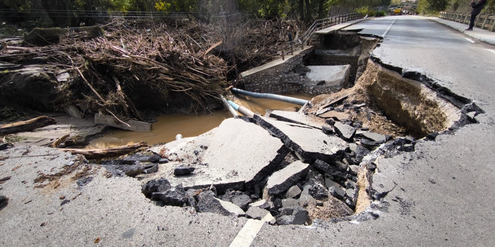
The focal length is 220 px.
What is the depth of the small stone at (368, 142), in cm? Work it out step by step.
Edge pixels: (359, 140), (376, 144)
Physical span ≈ 28.5 cm
Span in the image = √((376 - 359)² + (144 - 140)²) = 17 px
Depth = focal length · physical span / span in the image = 220 · 28.5 / 17 = 368.8 cm
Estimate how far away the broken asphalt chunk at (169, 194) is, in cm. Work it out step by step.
Edge pixels: (152, 199), (184, 188)
Physical span ≈ 34.4 cm
Span in the image = √((184 - 152)² + (199 - 188)²) = 34 px
Depth = focal length · physical span / span in the image = 220 · 34.4 / 34 = 222.6 cm
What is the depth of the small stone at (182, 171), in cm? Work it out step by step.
Edge pixels: (173, 171), (194, 169)
Physical span ≈ 28.2 cm
Span in the image = √((194 - 173)² + (171 - 169)²) = 21 px
Depth = focal length · physical span / span in the image = 220 · 28.2 / 21 = 295.4 cm
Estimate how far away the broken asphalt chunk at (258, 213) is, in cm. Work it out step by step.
Edge pixels: (247, 210), (266, 215)
Physical span ≈ 19.9 cm
Span in the image = √((266 - 247)² + (215 - 210)²) = 20 px
Depth = focal length · physical span / span in the image = 220 · 19.9 / 20 = 218.9 cm
